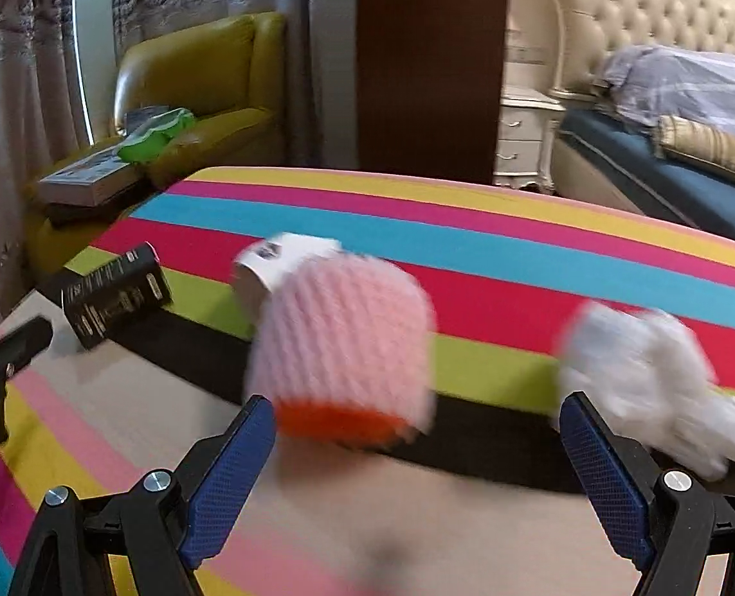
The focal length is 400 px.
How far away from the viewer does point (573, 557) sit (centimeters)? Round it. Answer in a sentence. Measured from the camera, point (573, 557) is 12 centimeters away.
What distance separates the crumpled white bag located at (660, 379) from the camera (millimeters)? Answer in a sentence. Seen from the camera, the crumpled white bag located at (660, 379) lies at a depth of 128 millimeters.
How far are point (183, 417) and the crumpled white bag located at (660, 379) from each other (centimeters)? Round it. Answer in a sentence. Point (183, 417) and the crumpled white bag located at (660, 379) sit about 23 centimeters from each other.
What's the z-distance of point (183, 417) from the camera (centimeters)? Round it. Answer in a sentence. In camera coordinates, point (183, 417) has a depth of 20 centimeters.
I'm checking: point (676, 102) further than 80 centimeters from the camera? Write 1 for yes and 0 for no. 1
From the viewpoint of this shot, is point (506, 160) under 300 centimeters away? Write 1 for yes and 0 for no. 1
